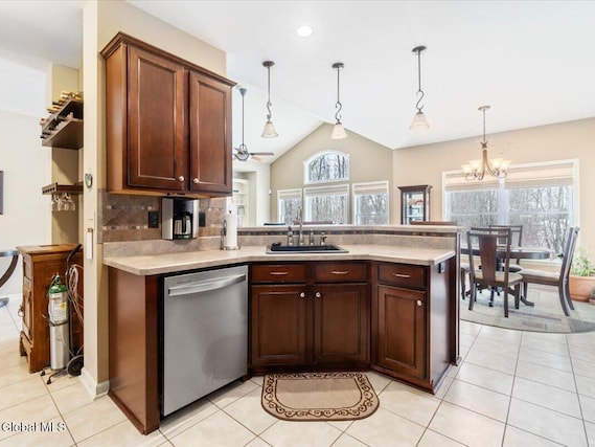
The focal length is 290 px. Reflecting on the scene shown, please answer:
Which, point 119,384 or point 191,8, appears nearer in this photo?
point 119,384

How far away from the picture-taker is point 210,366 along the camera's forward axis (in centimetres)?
188

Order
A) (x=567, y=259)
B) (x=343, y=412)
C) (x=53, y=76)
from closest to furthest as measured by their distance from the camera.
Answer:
(x=343, y=412) < (x=53, y=76) < (x=567, y=259)

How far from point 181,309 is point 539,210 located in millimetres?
5997

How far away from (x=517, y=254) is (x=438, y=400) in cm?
276

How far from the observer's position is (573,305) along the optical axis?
408 centimetres

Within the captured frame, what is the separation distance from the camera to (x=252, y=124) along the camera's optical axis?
7.10 meters

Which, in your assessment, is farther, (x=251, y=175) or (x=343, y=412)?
(x=251, y=175)

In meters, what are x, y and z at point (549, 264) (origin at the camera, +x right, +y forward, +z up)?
(4.24, 4.97, -0.69)

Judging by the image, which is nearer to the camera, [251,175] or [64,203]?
[64,203]

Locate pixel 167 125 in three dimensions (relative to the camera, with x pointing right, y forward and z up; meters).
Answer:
(-0.90, 2.01, 0.68)

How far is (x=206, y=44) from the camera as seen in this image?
2.65 metres

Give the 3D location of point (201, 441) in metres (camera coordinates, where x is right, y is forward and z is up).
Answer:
(-0.52, 1.56, -1.17)

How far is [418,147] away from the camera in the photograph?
6.33 m

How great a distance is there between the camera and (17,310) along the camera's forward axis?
3.76 metres

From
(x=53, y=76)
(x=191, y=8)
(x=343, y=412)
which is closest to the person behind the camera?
(x=343, y=412)

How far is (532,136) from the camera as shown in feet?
16.7

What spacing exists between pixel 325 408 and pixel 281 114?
6359 millimetres

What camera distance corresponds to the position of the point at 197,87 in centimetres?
214

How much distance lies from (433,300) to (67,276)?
2.79 meters

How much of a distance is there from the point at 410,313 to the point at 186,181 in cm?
183

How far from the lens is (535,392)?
203 cm

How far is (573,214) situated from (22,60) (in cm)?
754
